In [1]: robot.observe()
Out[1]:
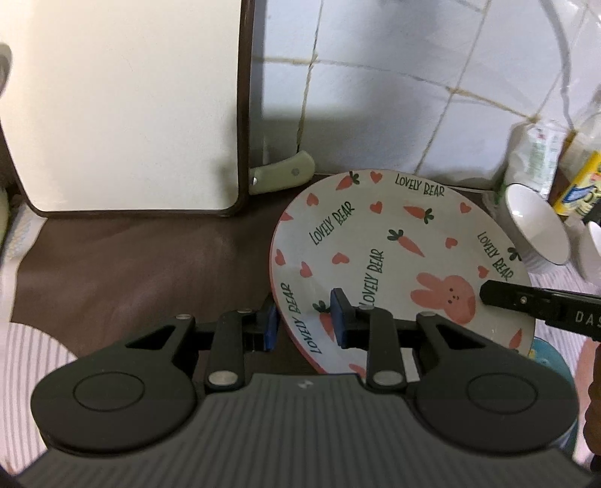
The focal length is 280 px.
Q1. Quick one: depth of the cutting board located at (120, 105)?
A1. about 6.8 inches

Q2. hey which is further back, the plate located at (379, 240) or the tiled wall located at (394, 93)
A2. the tiled wall

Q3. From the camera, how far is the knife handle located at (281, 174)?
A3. about 10.8 inches

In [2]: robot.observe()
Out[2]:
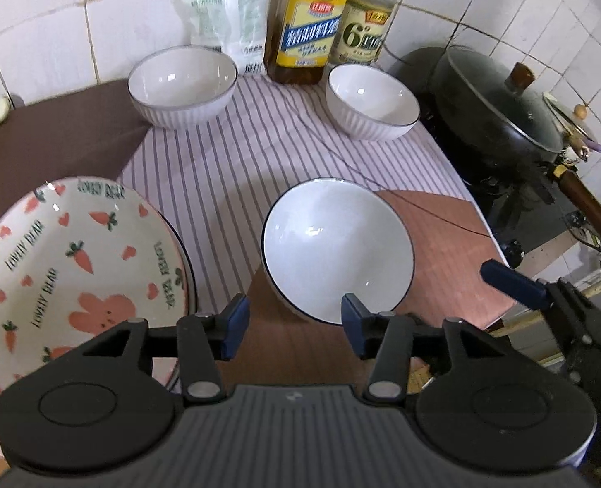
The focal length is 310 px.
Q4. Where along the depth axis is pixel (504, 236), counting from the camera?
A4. about 18.0 inches

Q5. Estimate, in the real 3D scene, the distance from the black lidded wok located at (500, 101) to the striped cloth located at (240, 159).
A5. about 14.0 inches

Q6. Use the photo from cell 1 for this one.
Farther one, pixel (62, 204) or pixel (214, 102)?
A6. pixel (62, 204)

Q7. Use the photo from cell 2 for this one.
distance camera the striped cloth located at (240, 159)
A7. about 12.0 inches

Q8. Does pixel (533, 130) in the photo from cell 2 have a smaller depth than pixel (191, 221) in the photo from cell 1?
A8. no

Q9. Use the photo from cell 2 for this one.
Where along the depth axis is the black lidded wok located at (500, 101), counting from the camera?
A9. about 12.8 inches

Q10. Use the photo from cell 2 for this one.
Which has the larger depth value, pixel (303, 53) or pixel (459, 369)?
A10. pixel (303, 53)

